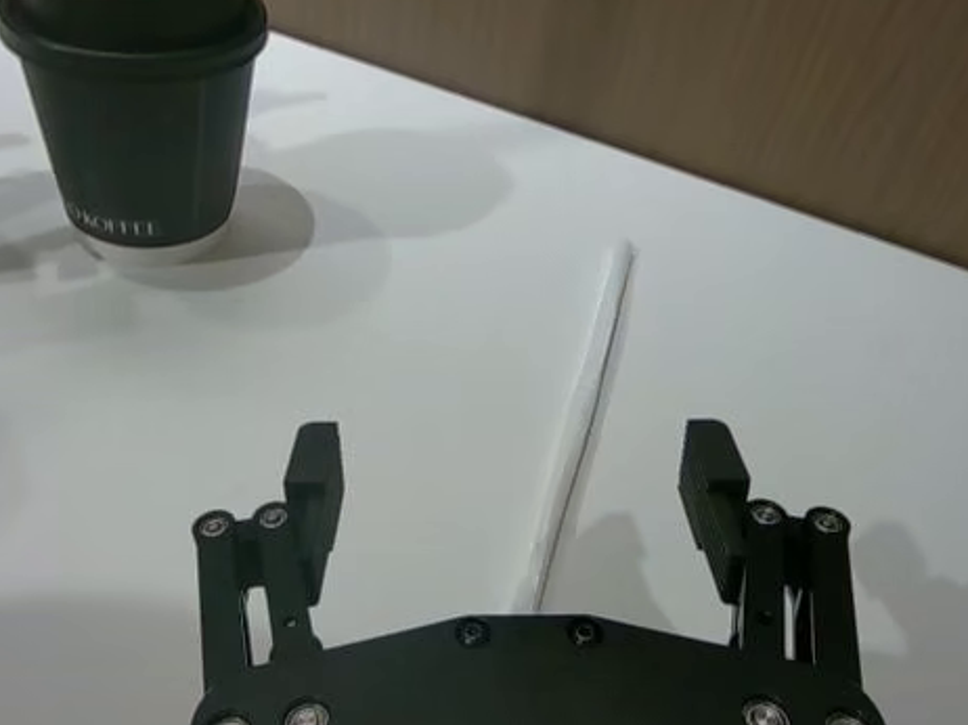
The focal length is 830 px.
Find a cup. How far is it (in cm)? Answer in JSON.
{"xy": [139, 107], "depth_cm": 27.0}
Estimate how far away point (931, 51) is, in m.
0.38
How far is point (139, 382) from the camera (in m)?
0.28
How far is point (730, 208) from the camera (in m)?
0.44
